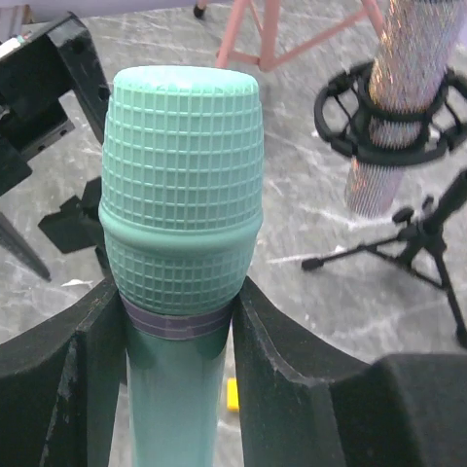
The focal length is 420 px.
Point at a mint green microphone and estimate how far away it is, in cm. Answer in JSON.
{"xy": [183, 150], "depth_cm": 9.3}
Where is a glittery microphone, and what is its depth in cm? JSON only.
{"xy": [423, 21], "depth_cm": 20.8}
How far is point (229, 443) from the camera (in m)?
0.38
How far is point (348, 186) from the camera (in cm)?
34.4
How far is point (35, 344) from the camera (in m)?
0.09
